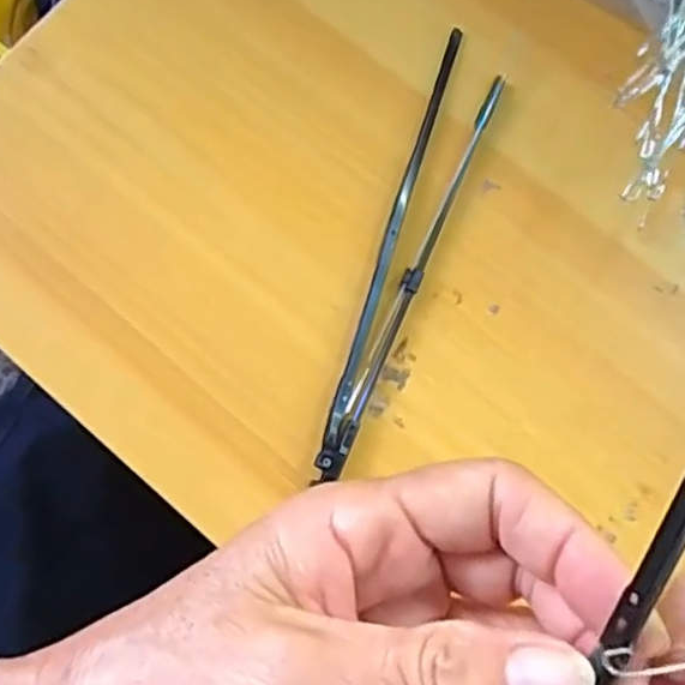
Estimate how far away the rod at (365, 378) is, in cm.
28.4
